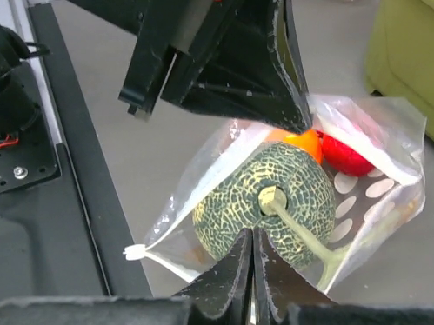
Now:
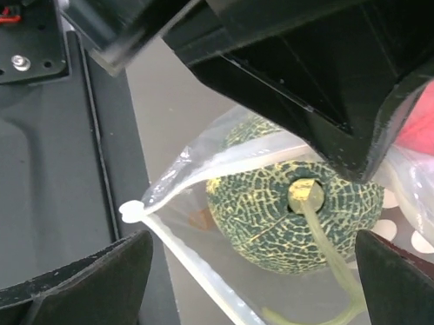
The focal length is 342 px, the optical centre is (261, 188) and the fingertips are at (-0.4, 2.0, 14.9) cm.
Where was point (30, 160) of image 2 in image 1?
[29, 248]
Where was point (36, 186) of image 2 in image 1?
[36, 268]
